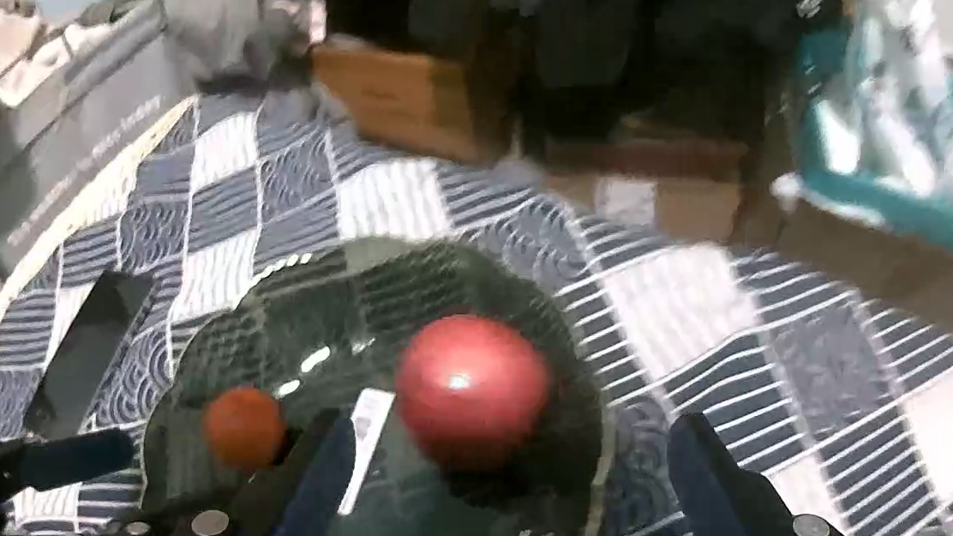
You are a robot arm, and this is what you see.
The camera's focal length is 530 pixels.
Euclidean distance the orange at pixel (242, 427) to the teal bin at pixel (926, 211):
0.545 m.
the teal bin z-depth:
0.364 m.
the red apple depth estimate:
0.220 m.
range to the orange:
0.237 m.
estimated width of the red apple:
0.072 m.
